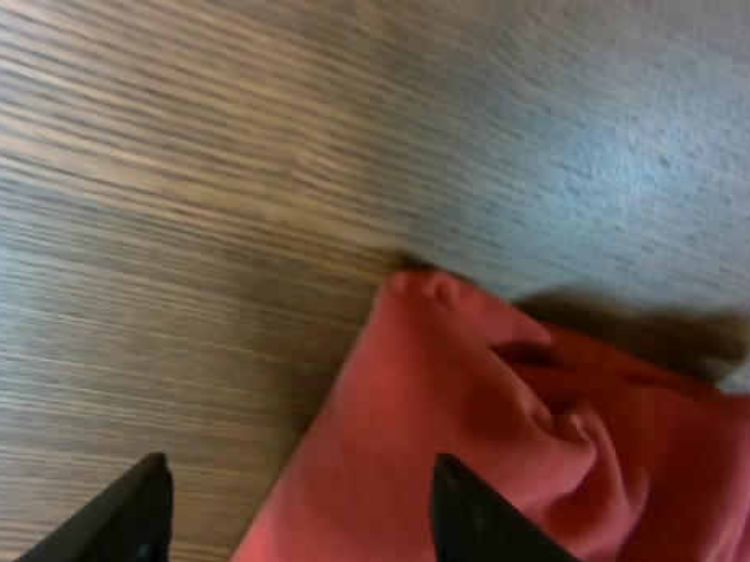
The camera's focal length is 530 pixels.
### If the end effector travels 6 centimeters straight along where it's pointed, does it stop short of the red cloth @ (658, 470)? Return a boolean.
False

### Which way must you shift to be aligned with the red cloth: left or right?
right

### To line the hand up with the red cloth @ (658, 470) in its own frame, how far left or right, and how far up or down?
Right: 10.1 centimeters, down: 3.8 centimeters

